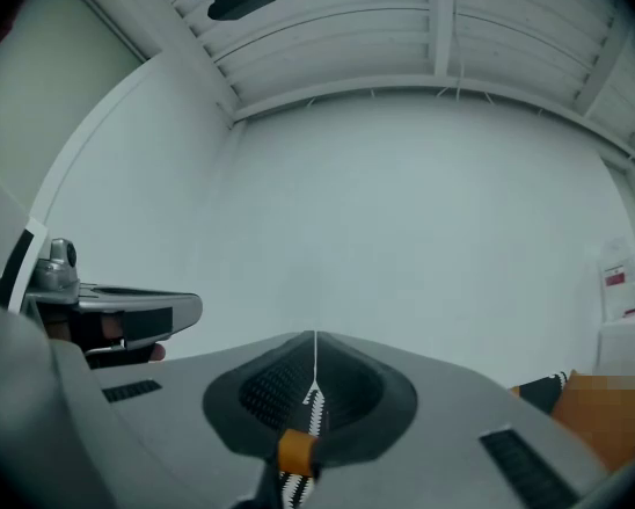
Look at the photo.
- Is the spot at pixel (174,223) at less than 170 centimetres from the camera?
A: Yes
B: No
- A
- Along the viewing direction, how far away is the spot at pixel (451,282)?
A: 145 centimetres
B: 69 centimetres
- B
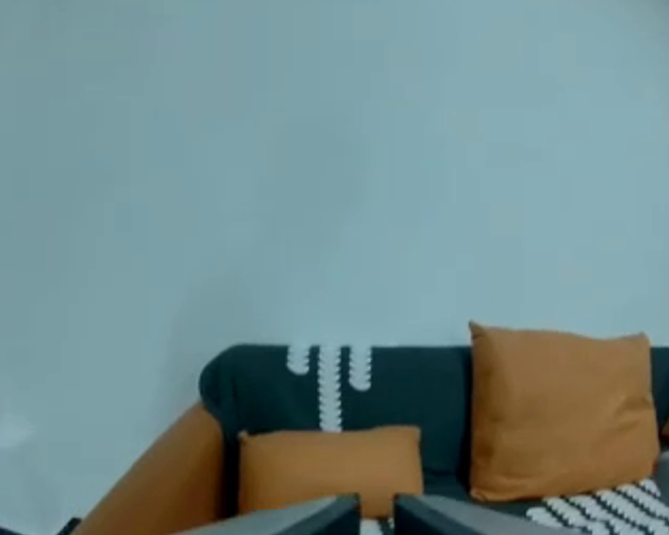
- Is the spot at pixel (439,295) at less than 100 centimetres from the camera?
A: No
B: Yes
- B
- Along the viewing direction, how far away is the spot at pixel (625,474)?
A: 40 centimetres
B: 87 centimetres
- A
